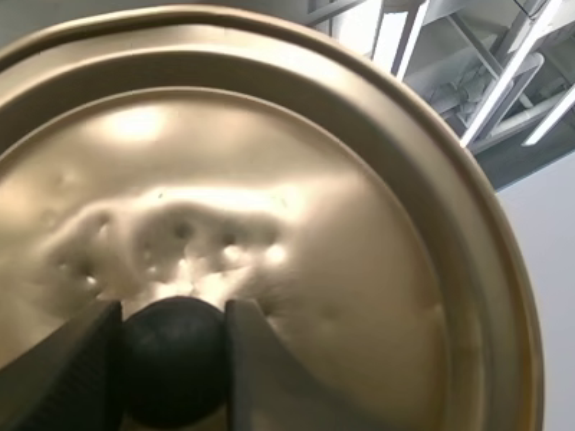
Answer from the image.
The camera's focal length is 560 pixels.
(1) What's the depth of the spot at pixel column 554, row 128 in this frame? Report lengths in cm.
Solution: Around 402.8 cm.
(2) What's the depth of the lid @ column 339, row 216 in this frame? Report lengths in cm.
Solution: Around 14.6 cm.
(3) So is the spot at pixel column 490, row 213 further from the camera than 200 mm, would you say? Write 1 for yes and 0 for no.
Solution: 0
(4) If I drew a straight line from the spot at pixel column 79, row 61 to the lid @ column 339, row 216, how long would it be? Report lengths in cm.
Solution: Around 7.7 cm.
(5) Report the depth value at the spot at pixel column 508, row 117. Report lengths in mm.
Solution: Around 3971 mm.
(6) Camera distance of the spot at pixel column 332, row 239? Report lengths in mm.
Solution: Around 145 mm.
